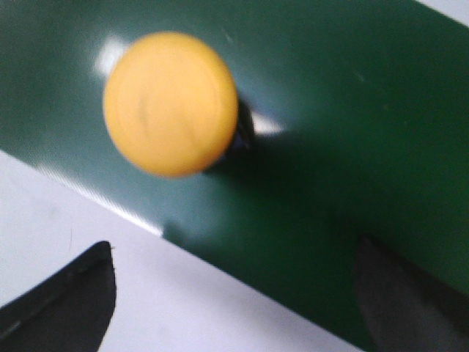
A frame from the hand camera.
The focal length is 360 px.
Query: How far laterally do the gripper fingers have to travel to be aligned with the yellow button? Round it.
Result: 2 centimeters left.
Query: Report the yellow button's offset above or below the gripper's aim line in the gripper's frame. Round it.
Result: 5 centimeters up.
